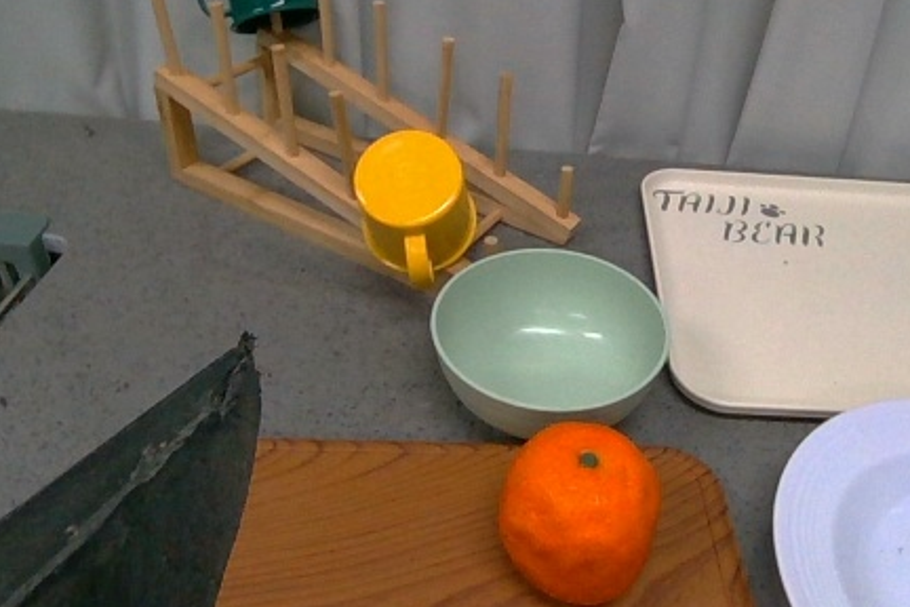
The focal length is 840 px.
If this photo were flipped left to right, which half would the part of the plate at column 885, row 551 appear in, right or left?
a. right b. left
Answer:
b
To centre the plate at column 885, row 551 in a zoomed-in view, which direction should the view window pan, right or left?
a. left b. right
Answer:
b
